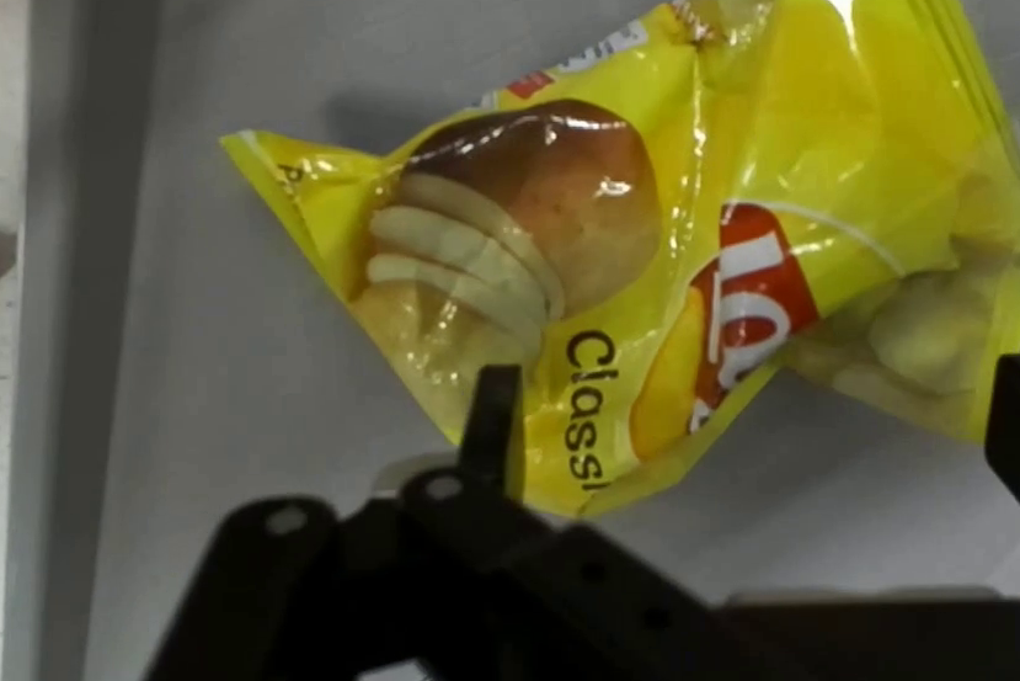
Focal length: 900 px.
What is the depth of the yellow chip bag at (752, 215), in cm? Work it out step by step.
Real size ~ 12.1 cm
Endpoints: (401, 376), (999, 103)
Apparent size = sqrt((999 - 401)**2 + (376 - 103)**2) = 657 px
Depth = focal length * real size / apparent size = 900 * 12.1 / 657 = 16.6 cm
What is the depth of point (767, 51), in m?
0.147
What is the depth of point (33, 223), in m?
0.207
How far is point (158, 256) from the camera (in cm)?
22.8
